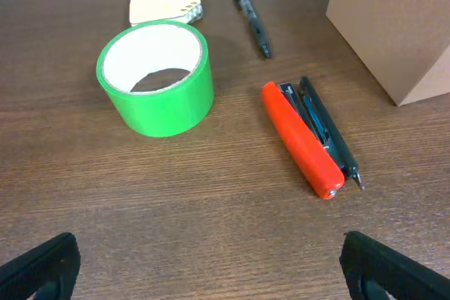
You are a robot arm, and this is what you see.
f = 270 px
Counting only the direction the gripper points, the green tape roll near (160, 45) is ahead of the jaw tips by 19.3 cm.
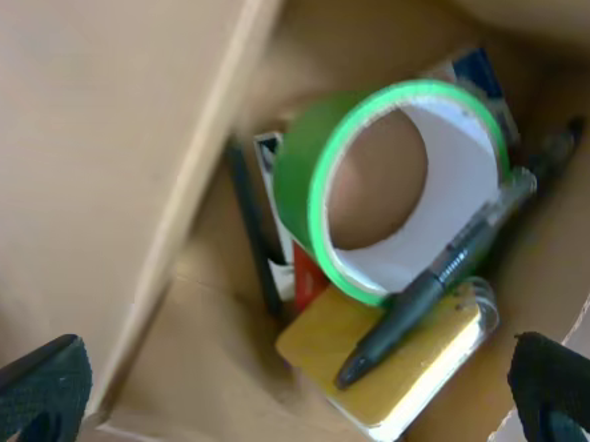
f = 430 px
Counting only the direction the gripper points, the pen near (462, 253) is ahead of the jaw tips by 7.5 cm.
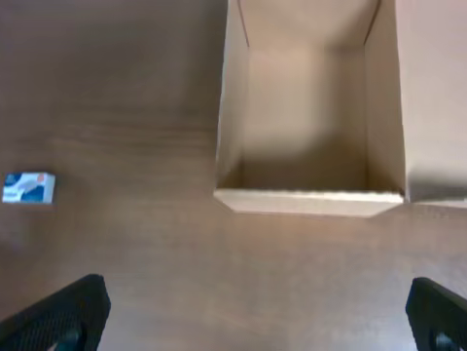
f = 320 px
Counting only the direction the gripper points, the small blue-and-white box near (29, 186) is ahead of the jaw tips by 23.3 cm.
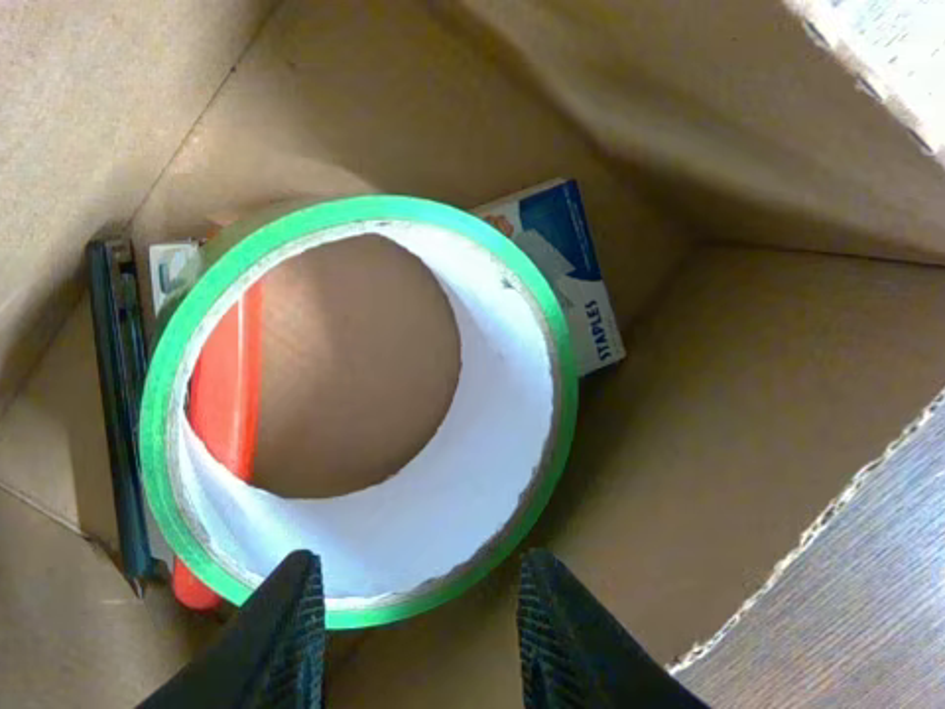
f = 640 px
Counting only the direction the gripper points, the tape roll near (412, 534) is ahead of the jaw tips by 5.3 cm.
